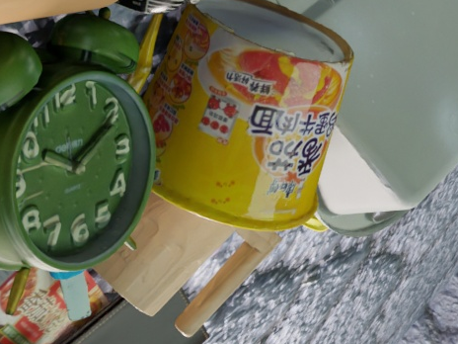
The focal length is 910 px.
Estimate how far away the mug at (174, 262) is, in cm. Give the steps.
Endpoints: (265, 231), (183, 336)
Physical size ≈ 9.6 cm
Size in pixels = √((265 - 183)² + (336 - 231)²) = 133 px
Depth = focal length · physical size / size in pixels = 910 · 9.6 / 133 = 65.7 cm
